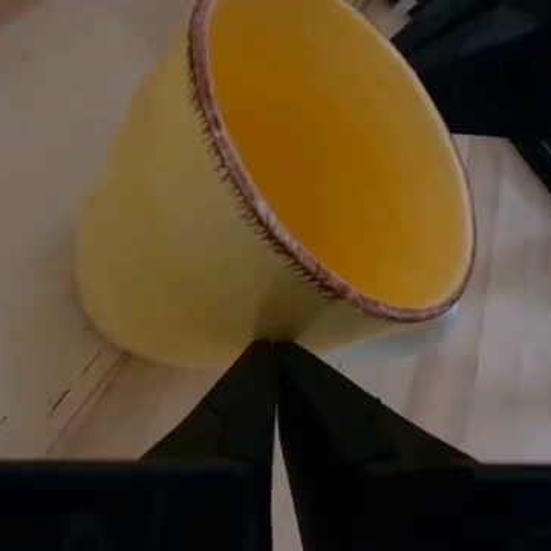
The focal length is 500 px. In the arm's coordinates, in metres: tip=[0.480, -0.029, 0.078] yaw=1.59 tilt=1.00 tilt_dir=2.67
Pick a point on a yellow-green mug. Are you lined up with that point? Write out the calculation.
Yellow-green mug: at (276, 227)
Going straight down, the gripper lands at: (278, 366)
Gap right in the image ≈ -0.025 m
Gap up in the image ≈ 0.010 m
Image right, in the arm's axes = (cos(yaw), sin(yaw)) = (cos(1.59), sin(1.59)) = (-0.019, 1.000)
Image up, in the arm's axes = (-sin(yaw), cos(yaw)) = (-1.000, -0.019)
Move = gap right × image right + gap up × image up = -0.025 × (-0.019, 1.000) + 0.010 × (-1.000, -0.019) = (-0.010, -0.025) m
Goal = tip + move = (0.480, -0.029) + (-0.010, -0.025) = (0.470, -0.054) m
Length of the move = √((-0.010)² + (-0.025)²) = 0.027 m
Lined up (within 0.02 m)? 0.027 ≥ 0.02, so no
